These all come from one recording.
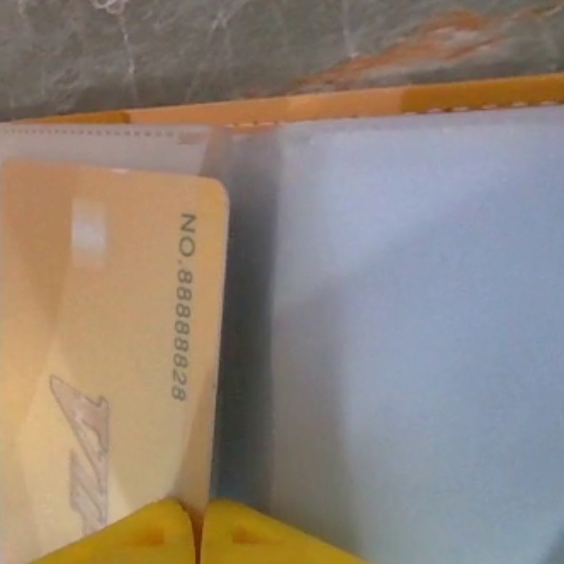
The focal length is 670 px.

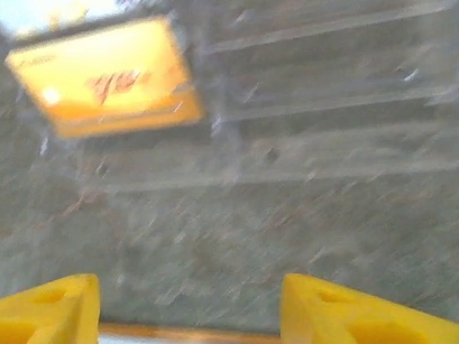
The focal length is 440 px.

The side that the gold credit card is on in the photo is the left.
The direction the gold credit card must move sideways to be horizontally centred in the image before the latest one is right.
